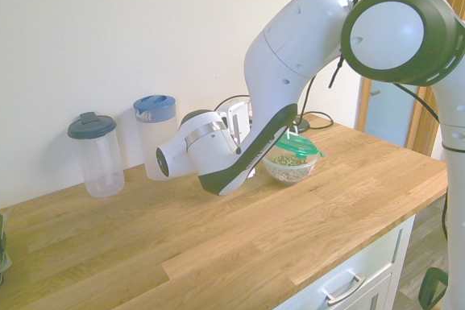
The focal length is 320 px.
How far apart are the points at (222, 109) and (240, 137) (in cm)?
8.5
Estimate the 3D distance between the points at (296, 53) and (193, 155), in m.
0.295
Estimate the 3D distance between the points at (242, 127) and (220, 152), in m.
0.209
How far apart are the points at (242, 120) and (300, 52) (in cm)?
37.5
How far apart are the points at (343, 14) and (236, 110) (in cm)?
40.5
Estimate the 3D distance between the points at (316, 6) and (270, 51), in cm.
8.6
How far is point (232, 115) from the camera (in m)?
0.783
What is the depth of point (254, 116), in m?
0.527
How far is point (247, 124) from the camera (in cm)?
81.3
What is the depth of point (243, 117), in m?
0.806
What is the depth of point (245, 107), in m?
0.806
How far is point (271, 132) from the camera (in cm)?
52.0
